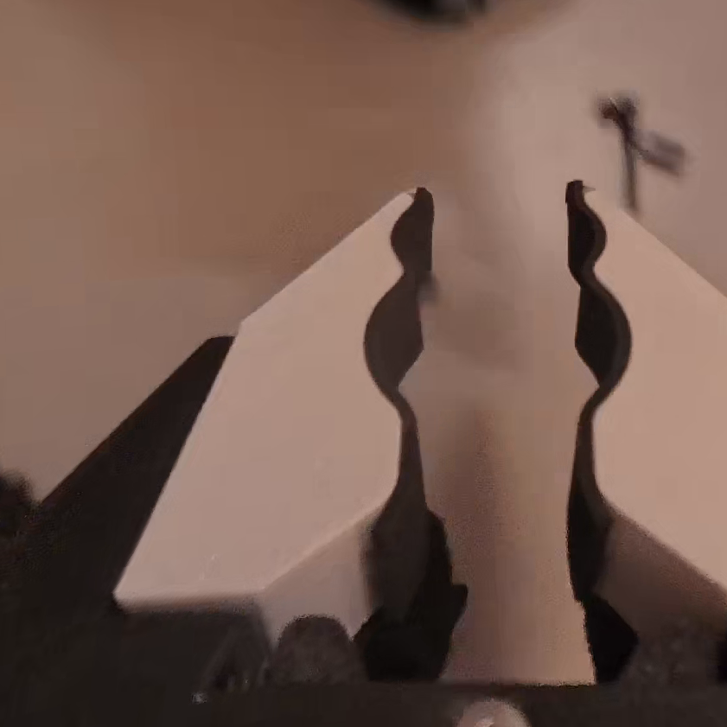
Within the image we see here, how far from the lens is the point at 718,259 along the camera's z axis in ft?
0.685

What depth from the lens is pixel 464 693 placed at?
2.21 inches

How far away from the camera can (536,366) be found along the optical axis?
0.205 metres

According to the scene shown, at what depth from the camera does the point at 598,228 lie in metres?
0.109

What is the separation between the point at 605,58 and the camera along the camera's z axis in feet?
0.735

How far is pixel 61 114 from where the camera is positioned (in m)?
0.224

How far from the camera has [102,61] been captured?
0.227 metres

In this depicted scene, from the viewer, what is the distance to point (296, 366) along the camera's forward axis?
92 mm
